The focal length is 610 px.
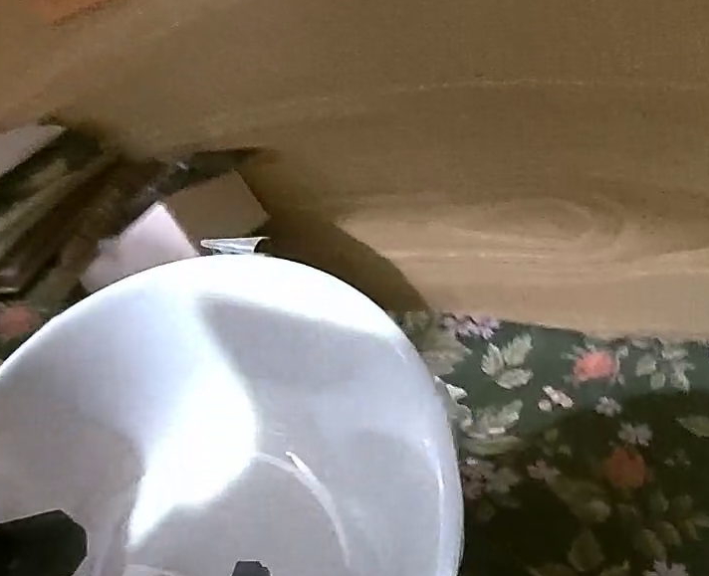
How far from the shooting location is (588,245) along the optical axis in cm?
27.7

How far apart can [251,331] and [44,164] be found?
22.5 centimetres

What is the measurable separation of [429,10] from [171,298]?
164 mm

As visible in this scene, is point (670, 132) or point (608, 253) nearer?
point (670, 132)

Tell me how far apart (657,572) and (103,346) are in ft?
0.637

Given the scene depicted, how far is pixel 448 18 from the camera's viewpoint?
23.8 cm

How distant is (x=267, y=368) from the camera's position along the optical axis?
0.512 feet

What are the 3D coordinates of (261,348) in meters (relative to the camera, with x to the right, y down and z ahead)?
(-0.024, 0.015, 0.155)

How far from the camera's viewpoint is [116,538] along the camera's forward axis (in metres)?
0.158

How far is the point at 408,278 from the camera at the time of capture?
324 millimetres

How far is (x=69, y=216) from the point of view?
298 mm

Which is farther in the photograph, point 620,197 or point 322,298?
point 620,197

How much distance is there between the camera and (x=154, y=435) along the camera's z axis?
16.9 centimetres

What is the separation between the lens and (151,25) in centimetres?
27.9

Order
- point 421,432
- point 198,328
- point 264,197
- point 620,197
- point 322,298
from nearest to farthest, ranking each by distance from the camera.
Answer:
point 421,432 < point 322,298 < point 198,328 < point 620,197 < point 264,197

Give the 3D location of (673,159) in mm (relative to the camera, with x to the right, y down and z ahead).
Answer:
(135, -62, 237)

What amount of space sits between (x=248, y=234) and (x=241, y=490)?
0.567 feet

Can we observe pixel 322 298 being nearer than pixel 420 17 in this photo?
Yes

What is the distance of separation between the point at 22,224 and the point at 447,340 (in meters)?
0.217

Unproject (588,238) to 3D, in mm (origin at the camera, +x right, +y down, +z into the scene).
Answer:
(109, -27, 275)

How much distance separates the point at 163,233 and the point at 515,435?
0.176 m

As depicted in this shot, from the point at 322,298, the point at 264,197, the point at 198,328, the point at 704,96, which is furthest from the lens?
the point at 264,197

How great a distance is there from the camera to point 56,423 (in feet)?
0.529
